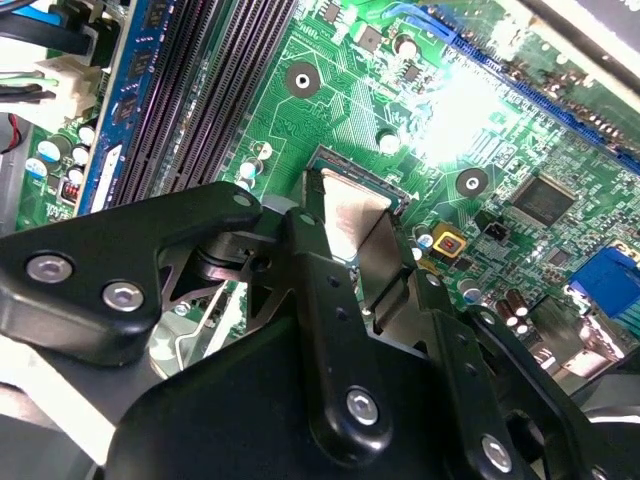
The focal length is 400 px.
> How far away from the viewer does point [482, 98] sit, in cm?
Approximately 13.9 cm.
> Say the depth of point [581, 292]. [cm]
17.3 cm from the camera.
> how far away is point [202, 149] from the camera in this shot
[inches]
The camera is 5.8 in from point [202, 149].
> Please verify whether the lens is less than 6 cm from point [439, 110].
no
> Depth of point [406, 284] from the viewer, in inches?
That's 4.9 in.
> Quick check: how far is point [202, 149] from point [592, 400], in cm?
Approximately 16.6 cm.
